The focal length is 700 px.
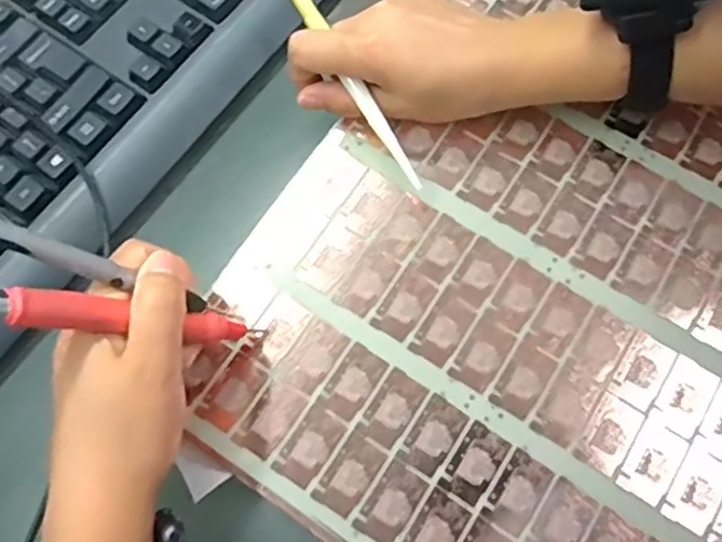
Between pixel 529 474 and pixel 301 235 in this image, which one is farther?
pixel 301 235

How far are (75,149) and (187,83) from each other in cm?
7.4

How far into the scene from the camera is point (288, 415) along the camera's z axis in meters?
0.358

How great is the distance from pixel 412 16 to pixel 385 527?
255mm

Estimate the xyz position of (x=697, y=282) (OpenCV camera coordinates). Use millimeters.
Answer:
(180, 6, 358)

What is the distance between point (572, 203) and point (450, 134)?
7.9 cm

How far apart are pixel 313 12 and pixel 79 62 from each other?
14.8 cm

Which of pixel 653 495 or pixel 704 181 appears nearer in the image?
pixel 653 495

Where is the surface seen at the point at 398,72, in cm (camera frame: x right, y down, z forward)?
(2.0, -10.3, 35.7)

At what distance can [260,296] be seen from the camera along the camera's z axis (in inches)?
14.88

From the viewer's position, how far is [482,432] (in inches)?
13.61

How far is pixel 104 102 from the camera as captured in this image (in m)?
0.414

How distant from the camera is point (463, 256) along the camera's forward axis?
370 mm

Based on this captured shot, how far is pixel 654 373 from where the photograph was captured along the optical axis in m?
0.346

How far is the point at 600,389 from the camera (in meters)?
0.346

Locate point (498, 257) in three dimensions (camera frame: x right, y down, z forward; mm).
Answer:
(74, -7, 371)

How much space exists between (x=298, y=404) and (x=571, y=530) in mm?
145

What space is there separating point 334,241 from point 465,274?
0.241 ft

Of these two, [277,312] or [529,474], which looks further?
[277,312]

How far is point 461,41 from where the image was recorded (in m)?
0.352

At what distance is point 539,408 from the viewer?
346 millimetres
